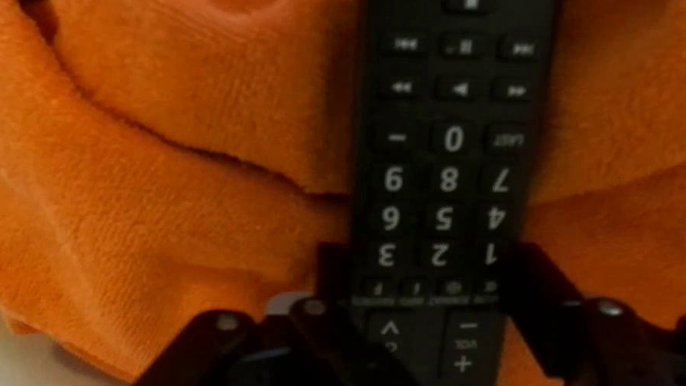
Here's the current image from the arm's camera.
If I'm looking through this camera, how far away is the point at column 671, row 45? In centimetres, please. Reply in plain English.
Roughly 13.2 cm from the viewpoint.
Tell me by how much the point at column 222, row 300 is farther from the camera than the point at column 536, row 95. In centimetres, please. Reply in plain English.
It's 3.4 cm farther away.
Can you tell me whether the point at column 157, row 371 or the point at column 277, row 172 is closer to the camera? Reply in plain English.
The point at column 157, row 371 is nearer.
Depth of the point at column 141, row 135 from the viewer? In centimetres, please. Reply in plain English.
Roughly 15.3 cm from the viewpoint.
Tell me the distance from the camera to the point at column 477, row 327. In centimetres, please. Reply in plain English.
Roughly 16.0 cm.
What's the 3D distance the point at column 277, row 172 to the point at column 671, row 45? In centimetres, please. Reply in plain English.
10.1 cm
